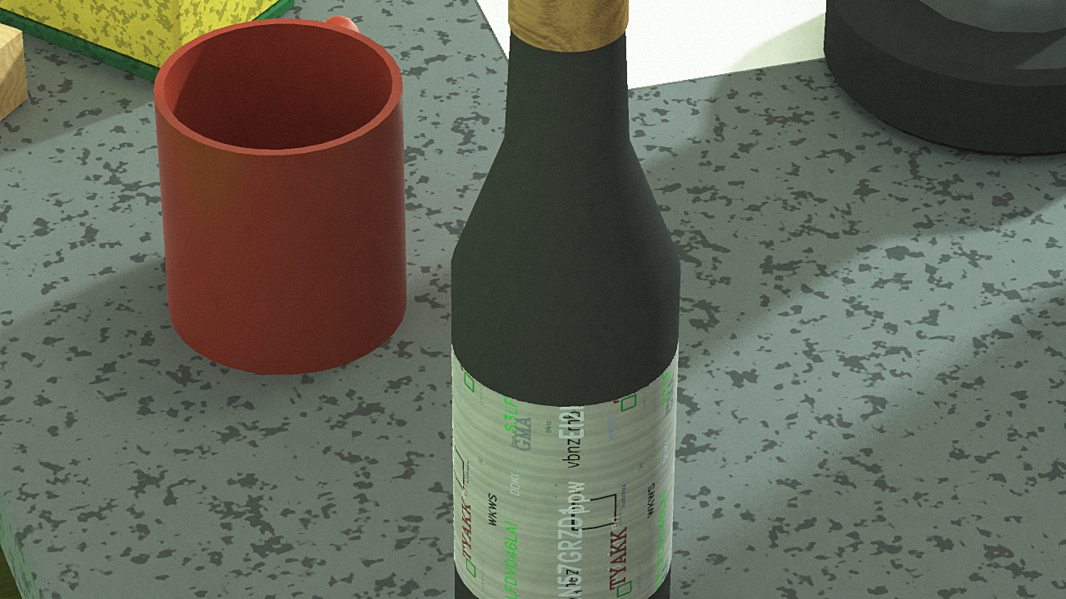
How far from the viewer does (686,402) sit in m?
1.142

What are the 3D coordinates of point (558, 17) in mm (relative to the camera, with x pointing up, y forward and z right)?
(69, 902, 6)

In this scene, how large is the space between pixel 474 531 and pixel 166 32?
1.084 ft

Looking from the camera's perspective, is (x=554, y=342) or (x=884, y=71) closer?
(x=554, y=342)

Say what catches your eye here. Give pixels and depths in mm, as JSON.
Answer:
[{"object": "mug", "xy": [286, 217], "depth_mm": 1116}]

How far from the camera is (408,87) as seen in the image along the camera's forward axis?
128.2cm

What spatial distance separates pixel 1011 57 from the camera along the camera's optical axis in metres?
1.234

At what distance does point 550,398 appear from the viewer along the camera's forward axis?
953 mm

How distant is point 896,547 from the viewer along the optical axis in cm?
108.7

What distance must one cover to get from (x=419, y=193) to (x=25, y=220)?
5.12 inches

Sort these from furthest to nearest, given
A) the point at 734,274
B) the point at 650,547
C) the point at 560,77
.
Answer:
the point at 734,274 > the point at 650,547 > the point at 560,77

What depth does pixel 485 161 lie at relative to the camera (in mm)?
1246

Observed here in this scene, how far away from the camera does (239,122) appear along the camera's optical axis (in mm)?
1179

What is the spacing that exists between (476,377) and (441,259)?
24.2 cm

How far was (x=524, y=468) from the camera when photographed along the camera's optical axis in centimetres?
96.9

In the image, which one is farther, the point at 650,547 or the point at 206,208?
the point at 206,208

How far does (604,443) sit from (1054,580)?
179mm

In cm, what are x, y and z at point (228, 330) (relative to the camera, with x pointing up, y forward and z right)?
(-1.0, 114.6, -9.4)
